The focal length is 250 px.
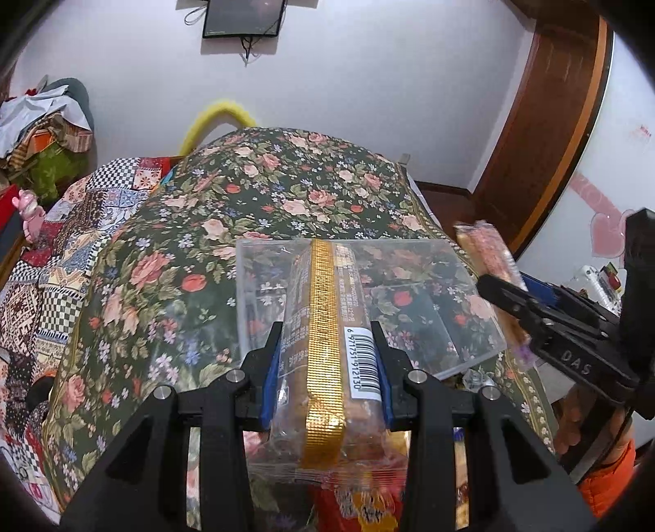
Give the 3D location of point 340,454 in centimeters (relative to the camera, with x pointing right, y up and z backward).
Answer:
(0.4, -6.0, -6.3)

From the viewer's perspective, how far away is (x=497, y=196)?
175.0 cm

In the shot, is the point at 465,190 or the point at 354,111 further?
the point at 465,190

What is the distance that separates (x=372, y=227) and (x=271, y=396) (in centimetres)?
45.5

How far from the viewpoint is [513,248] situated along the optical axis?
1113 millimetres

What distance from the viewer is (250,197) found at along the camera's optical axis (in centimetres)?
47.0

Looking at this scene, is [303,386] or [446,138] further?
[446,138]

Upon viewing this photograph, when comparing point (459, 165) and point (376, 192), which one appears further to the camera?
point (459, 165)

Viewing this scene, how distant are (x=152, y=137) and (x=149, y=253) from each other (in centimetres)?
134.7

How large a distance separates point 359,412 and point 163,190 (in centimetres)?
59.7

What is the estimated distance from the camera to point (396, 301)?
1.032 ft

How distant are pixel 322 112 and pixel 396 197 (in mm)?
1076

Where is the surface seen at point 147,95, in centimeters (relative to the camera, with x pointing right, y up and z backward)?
(-100.8, 94.0, -88.3)

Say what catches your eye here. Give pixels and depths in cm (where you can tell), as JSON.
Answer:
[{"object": "clear plastic bin", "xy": [409, 303]}, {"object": "patchwork quilt", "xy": [61, 245]}, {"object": "floral bedspread", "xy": [286, 204], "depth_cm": 48.6}, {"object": "wooden door", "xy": [545, 122]}, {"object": "gold strip", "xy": [325, 360], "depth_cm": 8.2}]

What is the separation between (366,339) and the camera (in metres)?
0.093

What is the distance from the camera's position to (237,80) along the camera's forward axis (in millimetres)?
1037

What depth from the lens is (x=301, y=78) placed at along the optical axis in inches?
44.74

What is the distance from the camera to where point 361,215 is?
52.5 cm
